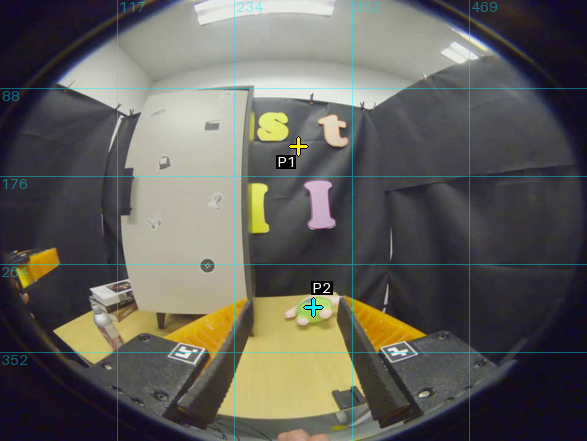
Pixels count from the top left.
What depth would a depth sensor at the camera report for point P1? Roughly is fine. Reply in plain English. Looks like 1.12 m.
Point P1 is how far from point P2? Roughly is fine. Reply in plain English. ~0.99 m
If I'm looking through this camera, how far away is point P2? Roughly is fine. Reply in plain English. It's about 0.67 m away.
